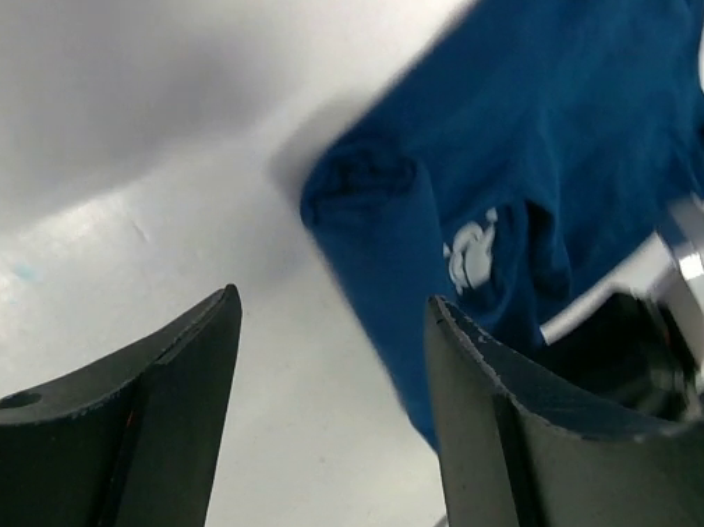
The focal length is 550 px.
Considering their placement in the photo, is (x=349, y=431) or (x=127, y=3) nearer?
(x=127, y=3)

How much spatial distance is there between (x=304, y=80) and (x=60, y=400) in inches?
6.14

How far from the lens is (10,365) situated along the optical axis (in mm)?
185

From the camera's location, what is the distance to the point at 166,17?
16.6 cm

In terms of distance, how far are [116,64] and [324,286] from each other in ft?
0.421

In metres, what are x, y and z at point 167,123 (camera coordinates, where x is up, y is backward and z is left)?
(0.047, -0.181, 0.062)

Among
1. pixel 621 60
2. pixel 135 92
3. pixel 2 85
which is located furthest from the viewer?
pixel 621 60

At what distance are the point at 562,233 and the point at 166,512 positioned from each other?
0.966 feet

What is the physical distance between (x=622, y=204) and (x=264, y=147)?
27.0 cm

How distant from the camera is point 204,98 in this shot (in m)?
0.184

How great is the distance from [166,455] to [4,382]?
12.6 centimetres

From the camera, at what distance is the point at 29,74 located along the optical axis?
0.500 feet

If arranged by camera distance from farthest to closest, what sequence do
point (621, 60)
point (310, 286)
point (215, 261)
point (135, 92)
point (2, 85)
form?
point (621, 60) → point (310, 286) → point (215, 261) → point (135, 92) → point (2, 85)

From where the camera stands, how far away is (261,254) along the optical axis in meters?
0.225

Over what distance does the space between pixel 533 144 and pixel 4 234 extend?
23.9 cm

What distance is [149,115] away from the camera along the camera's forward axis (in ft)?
0.579

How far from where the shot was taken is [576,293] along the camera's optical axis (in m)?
0.374

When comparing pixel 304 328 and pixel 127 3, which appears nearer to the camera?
pixel 127 3

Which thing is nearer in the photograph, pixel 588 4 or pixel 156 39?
pixel 156 39

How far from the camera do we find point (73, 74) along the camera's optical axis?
0.159 meters

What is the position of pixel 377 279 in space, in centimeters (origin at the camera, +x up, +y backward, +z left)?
(-0.7, -23.5, -1.1)

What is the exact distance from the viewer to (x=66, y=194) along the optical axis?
0.565 ft

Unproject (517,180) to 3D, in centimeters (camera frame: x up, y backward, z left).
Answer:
(4.4, -28.5, -8.7)
